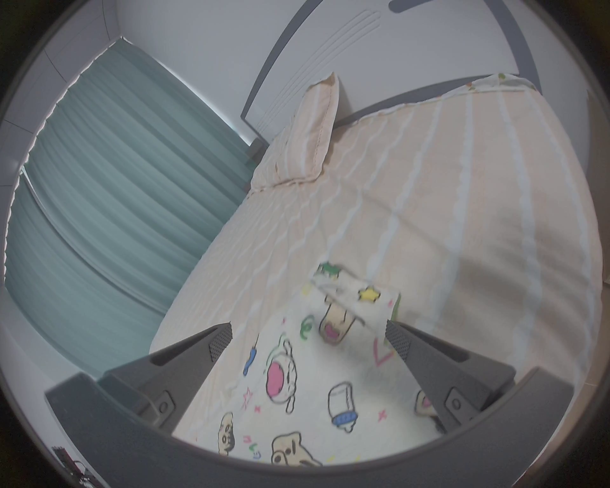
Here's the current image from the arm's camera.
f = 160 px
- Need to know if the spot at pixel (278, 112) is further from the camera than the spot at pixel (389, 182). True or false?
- true
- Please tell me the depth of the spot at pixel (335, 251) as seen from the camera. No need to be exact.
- about 225 millimetres
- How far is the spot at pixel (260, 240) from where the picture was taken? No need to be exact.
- about 433 millimetres
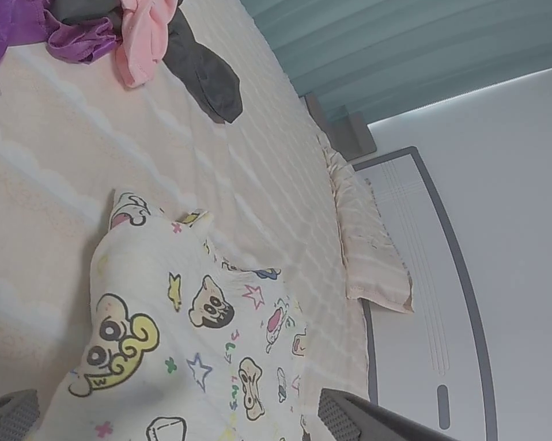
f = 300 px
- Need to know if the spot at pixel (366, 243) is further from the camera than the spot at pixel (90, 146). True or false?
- true
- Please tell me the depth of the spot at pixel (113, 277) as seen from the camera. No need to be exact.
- about 124 millimetres
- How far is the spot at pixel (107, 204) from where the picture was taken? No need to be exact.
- about 179 millimetres
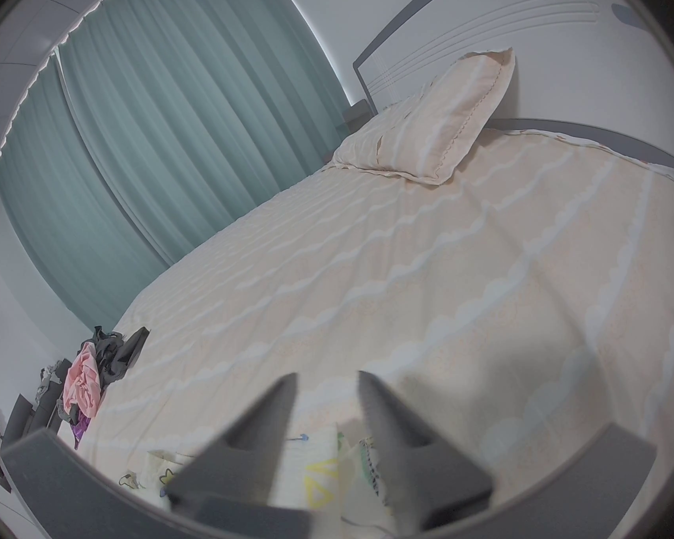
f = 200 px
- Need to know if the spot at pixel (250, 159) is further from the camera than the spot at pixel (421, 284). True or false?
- true
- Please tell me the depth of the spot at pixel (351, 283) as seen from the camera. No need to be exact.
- about 210 millimetres
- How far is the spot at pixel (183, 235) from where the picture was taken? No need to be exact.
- about 1252 millimetres
